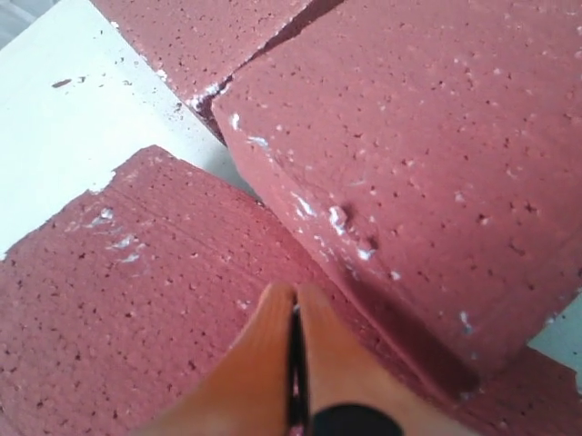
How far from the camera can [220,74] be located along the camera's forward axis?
0.675ft

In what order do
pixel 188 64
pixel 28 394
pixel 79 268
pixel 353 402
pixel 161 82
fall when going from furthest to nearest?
pixel 161 82 > pixel 188 64 > pixel 79 268 > pixel 28 394 > pixel 353 402

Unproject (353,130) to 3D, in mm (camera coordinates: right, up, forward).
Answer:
(19, 20, 130)

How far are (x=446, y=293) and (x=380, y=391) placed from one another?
0.044 m

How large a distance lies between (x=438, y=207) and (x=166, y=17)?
0.586ft

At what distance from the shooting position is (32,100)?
0.302 meters

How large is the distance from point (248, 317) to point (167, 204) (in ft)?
0.202

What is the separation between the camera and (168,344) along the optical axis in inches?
5.72

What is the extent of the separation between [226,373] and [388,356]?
0.273 ft

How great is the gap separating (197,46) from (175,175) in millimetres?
66

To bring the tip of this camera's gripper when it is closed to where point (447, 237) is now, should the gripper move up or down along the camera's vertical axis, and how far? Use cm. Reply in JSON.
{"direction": "up", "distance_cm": 2.2}

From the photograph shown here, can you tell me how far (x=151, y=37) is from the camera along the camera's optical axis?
0.739 ft

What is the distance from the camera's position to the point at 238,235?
0.566 ft

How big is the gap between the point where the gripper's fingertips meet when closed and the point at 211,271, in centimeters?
5.2

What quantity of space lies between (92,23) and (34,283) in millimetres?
220

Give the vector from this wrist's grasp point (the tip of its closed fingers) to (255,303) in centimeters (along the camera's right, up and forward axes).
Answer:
(-1.3, -0.5, 3.4)

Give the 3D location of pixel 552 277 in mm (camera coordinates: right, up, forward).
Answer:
(61, -19, 105)

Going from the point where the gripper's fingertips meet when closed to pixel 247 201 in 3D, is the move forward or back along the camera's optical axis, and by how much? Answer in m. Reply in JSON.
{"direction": "forward", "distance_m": 0.064}

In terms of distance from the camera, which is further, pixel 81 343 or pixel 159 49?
pixel 159 49

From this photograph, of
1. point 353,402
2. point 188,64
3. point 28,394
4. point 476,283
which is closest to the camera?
point 353,402

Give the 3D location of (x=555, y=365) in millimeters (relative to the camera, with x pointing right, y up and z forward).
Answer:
(82, -52, 139)

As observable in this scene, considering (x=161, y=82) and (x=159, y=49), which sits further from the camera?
(x=161, y=82)

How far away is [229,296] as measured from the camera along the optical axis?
156mm

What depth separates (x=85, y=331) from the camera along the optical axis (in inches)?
5.87

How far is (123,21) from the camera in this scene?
23.6 cm

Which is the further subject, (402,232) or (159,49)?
(159,49)

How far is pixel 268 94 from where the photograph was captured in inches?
5.59
